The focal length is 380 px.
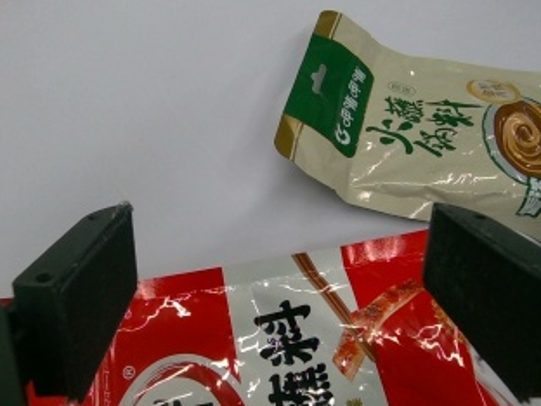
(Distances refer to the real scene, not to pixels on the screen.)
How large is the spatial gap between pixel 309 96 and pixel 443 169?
8.1cm

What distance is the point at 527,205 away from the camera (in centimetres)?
19.4

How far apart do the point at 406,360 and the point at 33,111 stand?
26.0 cm

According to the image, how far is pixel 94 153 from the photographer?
22.5 cm

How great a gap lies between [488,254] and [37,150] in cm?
24.4

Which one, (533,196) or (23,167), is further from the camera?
(23,167)

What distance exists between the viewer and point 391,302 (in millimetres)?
167

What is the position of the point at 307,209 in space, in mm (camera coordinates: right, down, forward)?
(20, 3, 210)

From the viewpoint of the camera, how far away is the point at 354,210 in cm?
21.0

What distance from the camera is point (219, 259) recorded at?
196mm

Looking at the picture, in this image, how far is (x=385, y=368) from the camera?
6.15 inches

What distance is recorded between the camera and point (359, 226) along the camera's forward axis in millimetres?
205

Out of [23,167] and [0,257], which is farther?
[23,167]

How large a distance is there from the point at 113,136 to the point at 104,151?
0.040 feet

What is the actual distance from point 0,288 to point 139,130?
4.64 inches

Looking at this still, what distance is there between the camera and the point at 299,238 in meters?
0.202

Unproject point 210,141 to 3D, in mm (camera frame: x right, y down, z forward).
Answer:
(-37, -38, 230)

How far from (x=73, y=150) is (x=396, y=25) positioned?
0.239 meters

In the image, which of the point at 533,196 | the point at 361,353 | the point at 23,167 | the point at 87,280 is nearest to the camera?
the point at 87,280

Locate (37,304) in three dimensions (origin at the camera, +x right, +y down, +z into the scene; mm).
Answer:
(-40, 17, 61)

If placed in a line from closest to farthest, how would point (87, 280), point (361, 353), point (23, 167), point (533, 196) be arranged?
1. point (87, 280)
2. point (361, 353)
3. point (533, 196)
4. point (23, 167)

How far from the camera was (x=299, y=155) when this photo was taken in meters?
0.189
